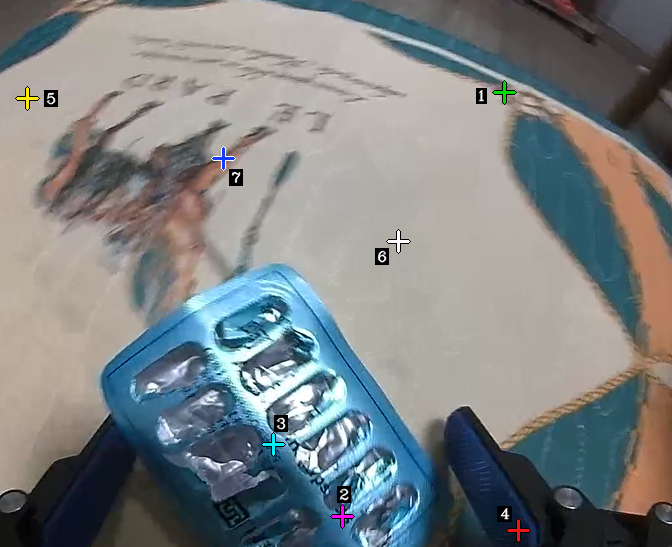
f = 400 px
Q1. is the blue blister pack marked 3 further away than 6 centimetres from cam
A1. Yep

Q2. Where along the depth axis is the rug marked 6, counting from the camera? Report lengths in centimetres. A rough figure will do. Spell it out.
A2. Sixteen centimetres

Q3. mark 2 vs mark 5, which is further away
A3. Mark 5

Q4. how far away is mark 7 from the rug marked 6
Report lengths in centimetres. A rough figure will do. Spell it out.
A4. Eight centimetres

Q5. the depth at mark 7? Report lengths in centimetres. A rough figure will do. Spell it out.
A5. Sixteen centimetres

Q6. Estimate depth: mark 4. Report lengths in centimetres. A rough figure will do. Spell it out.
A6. Seven centimetres

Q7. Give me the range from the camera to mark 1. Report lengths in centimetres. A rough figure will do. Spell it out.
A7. Twenty-two centimetres

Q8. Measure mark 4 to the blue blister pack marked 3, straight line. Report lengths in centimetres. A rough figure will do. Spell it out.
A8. Six centimetres

